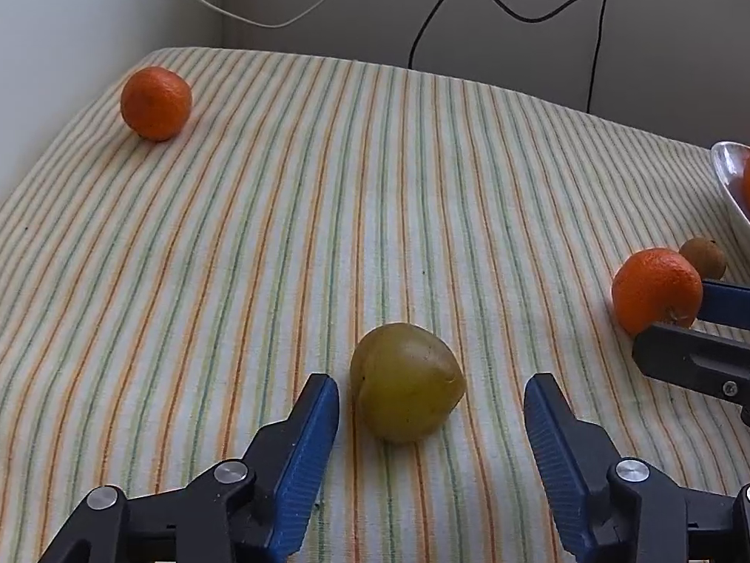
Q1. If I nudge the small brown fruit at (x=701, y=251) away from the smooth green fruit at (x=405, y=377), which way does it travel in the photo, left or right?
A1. Right

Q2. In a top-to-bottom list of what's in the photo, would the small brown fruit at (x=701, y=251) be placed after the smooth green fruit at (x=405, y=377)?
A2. No

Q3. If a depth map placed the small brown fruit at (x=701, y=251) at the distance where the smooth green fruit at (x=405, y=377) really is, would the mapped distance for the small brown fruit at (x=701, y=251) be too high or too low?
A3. Too low

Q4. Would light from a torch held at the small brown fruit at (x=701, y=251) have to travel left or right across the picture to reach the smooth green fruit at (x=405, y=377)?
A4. Left

